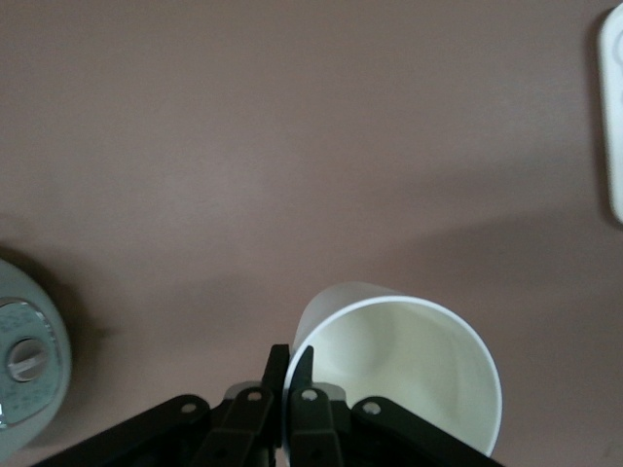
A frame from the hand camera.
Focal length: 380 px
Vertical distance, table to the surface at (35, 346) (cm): 7
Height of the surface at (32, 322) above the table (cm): 6
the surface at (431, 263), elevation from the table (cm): 0
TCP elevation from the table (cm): 25
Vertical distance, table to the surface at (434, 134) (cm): 0
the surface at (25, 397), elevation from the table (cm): 9
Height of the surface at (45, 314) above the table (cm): 4
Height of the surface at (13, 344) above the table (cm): 9
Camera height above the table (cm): 40
